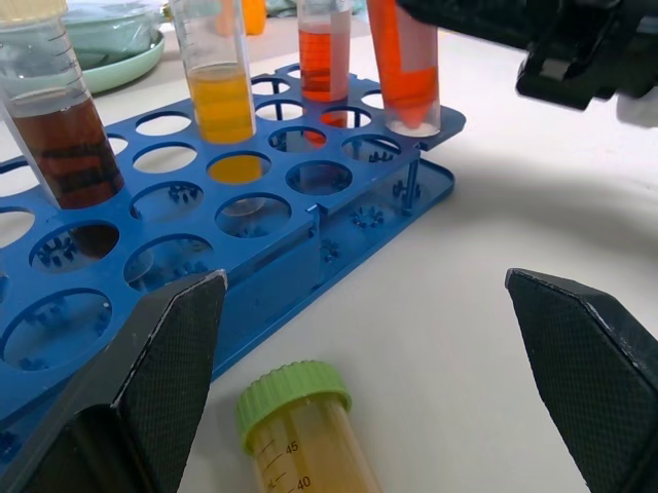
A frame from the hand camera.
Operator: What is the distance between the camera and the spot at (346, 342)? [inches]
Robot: ~6.4 inches.
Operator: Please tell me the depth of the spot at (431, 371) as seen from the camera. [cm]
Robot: ~15.0 centimetres.
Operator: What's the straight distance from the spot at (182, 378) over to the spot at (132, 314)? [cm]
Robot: ~1.5 centimetres.
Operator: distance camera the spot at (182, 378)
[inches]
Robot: ~2.9 inches.
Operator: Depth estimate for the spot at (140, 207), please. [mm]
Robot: ~171 millimetres.
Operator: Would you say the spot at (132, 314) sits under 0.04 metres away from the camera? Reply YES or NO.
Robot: NO.
